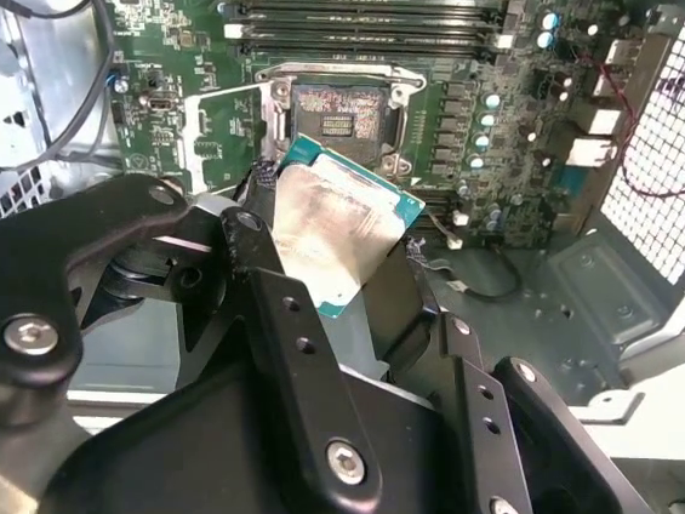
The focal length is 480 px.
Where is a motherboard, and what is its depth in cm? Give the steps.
Position in the image: (446, 78)
Opposite edges: (113, 107), (618, 107)
Size in the image = 618 − 113 = 505 px
Physical size ≈ 29.9 cm
Distance = focal length × physical size / size in the image = 480 × 29.9 / 505 = 28.4 cm
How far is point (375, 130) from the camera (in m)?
0.303
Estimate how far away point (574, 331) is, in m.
0.270
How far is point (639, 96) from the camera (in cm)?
25.9
